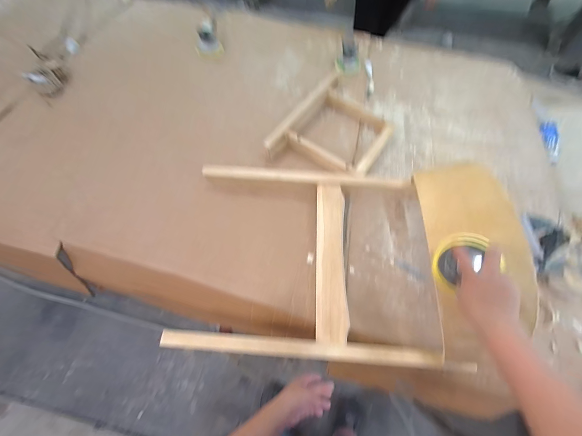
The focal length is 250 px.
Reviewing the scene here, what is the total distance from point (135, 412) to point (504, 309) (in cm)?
150.1

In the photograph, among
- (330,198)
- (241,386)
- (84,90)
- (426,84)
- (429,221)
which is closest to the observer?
(429,221)

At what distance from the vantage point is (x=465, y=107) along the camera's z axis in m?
1.030

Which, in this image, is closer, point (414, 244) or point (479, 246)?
point (479, 246)

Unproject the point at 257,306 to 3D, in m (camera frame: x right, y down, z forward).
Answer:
(-0.091, 0.241, 0.688)

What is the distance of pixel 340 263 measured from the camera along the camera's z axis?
67.7 cm

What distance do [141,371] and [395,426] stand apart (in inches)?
47.69

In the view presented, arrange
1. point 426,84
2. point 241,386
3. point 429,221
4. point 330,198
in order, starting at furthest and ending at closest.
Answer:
point 241,386
point 426,84
point 330,198
point 429,221

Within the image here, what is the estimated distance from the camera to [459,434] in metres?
1.095

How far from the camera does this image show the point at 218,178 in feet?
2.560

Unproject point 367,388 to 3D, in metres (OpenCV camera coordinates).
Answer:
(0.347, 0.771, 1.140)

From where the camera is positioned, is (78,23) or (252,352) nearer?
(252,352)

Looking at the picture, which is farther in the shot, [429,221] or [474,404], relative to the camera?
[474,404]

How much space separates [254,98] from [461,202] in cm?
80.1

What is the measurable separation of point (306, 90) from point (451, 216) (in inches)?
29.23

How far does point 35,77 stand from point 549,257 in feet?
5.547

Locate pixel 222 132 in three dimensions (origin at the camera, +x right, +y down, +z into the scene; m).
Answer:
(-0.254, -0.314, 0.925)

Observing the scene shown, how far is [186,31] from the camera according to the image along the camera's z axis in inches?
41.78

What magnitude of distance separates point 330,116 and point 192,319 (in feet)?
3.577

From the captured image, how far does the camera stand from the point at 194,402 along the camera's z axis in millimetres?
1154

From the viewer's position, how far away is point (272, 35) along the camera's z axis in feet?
3.818

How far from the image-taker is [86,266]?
87.2 centimetres

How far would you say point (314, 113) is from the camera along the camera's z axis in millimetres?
943
